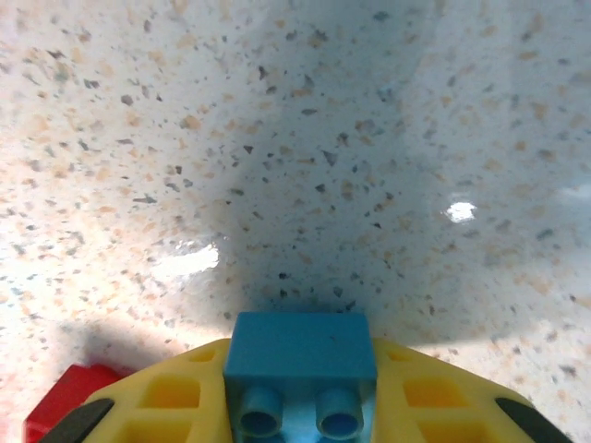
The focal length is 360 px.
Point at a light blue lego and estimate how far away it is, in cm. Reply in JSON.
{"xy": [300, 355], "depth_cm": 7.6}
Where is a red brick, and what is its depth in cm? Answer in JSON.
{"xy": [60, 401], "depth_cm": 9.9}
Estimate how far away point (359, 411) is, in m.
0.063
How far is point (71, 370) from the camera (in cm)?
10.7
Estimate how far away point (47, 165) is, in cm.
8.4
